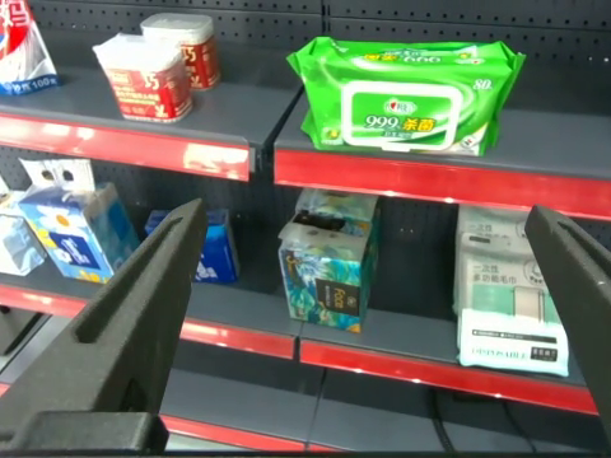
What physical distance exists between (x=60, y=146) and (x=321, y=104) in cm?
33.4

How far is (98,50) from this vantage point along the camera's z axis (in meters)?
0.48

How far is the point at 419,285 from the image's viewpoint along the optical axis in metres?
0.81

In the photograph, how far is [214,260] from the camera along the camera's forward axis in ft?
2.57

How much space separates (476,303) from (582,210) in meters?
0.30

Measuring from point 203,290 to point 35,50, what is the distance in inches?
17.87

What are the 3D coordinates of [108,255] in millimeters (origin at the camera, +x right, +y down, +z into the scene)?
(-343, 47, 768)

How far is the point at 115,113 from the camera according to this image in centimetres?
52.5

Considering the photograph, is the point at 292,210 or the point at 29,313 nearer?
the point at 292,210

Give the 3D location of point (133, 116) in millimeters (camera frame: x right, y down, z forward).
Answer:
(-202, -133, 517)

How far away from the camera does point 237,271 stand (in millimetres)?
827

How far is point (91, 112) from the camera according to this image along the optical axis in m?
0.53

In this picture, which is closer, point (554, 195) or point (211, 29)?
point (554, 195)

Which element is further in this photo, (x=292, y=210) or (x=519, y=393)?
(x=292, y=210)

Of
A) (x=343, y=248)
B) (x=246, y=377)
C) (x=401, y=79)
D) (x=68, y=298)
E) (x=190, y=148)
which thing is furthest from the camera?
(x=246, y=377)

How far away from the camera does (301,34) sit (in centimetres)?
67.1

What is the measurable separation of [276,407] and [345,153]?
730 millimetres

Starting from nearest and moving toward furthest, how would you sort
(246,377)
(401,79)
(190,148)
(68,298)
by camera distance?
1. (401,79)
2. (190,148)
3. (68,298)
4. (246,377)

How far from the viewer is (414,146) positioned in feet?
1.43

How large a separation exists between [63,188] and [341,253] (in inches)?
19.68

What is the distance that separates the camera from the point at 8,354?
4.028 ft

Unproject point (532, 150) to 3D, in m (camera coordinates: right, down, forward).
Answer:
(0.252, -0.086, 0.445)

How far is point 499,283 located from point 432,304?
0.445 feet
